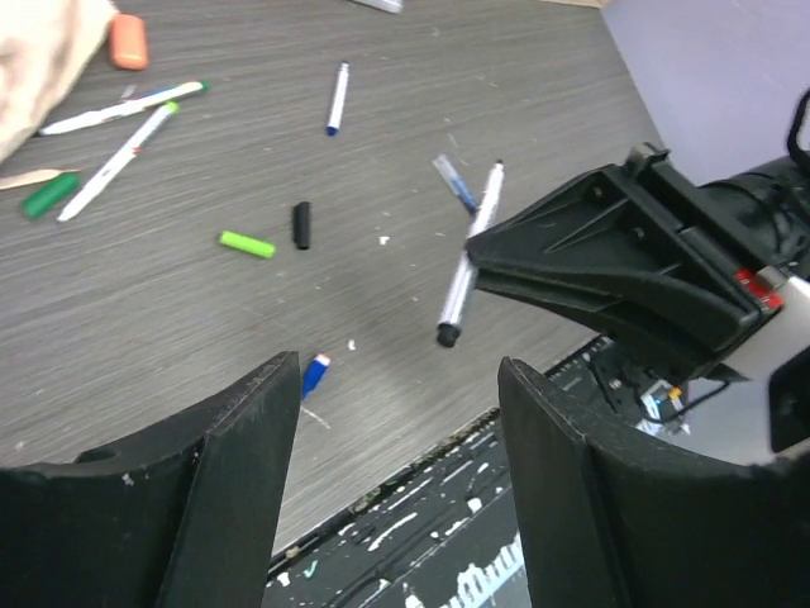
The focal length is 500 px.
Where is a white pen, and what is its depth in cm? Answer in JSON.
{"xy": [130, 148], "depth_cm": 37.6}
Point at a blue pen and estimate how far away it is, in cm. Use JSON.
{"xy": [443, 165], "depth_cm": 52.0}
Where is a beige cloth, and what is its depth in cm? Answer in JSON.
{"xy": [48, 37], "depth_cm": 33.4}
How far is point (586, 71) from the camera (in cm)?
68.2
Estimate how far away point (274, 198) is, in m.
0.428
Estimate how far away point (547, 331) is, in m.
0.540
